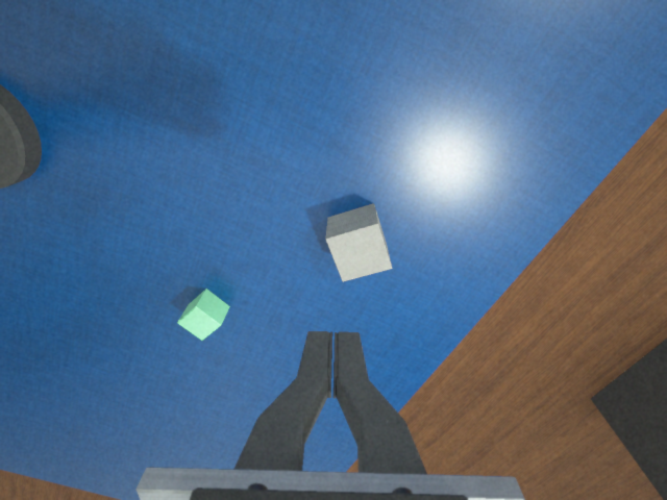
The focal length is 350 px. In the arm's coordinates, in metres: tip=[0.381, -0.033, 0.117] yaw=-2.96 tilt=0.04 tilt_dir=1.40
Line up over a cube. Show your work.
Cube: pixel (357, 243)
Going straight down, the gripper lands at: (339, 192)
Error right in the picture ≈ 0.016 m
Error up in the picture ≈ -0.025 m
Picture right, in the arm's axes = (cos(yaw), sin(yaw)) = (cos(-2.96), sin(-2.96)) = (-0.984, -0.181)
Picture up, in the arm's axes = (-sin(yaw), cos(yaw)) = (0.181, -0.984)
Move = error right * picture right + error up * picture up = 0.016 * (-0.984, -0.181) + (-0.025) * (0.181, -0.984) = (-0.020, 0.022) m
Target = tip + move = (0.381, -0.033) + (-0.020, 0.022) = (0.361, -0.011) m
Distance to move = sqrt((-0.020)^2 + 0.022^2) = 0.030 m
Lined up before the move (within 0.02 m)? 0.030 >= 0.02, so no
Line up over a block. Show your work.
Block: pixel (203, 315)
Going straight down, the gripper lands at: (339, 192)
Error right in the picture ≈ -0.126 m
Error up in the picture ≈ -0.114 m
Picture right, in the arm's axes = (cos(yaw), sin(yaw)) = (cos(-2.96), sin(-2.96)) = (-0.984, -0.181)
Picture up, in the arm's axes = (-sin(yaw), cos(yaw)) = (0.181, -0.984)
Move = error right * picture right + error up * picture up = -0.126 * (-0.984, -0.181) + (-0.114) * (0.181, -0.984) = (0.103, 0.135) m
Target = tip + move = (0.381, -0.033) + (0.103, 0.135) = (0.484, 0.102) m
Distance to move = sqrt(0.103^2 + 0.135^2) = 0.170 m
Lined up before the move (within 0.02 m)? 0.170 >= 0.02, so no
